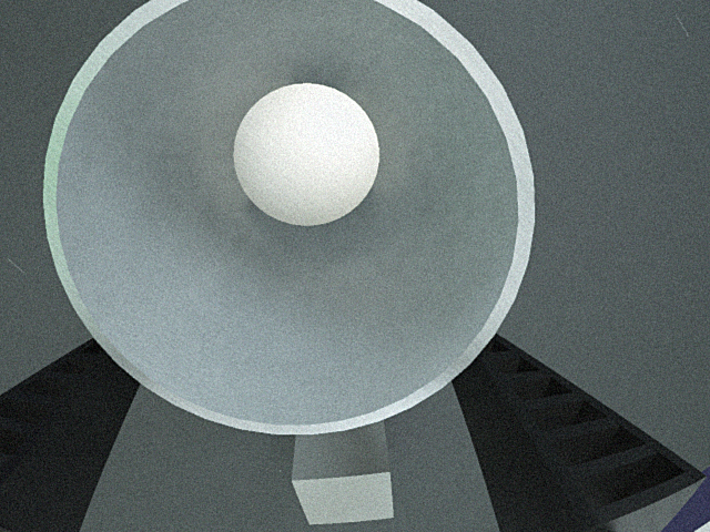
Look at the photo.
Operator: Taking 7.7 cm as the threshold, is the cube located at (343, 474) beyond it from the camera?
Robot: Yes
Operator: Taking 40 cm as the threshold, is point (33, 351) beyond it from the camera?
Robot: No
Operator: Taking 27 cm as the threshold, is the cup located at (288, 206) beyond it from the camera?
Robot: No
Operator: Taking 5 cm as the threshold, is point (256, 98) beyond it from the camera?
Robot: Yes
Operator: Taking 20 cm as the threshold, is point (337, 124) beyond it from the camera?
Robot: No
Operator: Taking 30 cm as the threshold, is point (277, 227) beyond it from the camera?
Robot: No
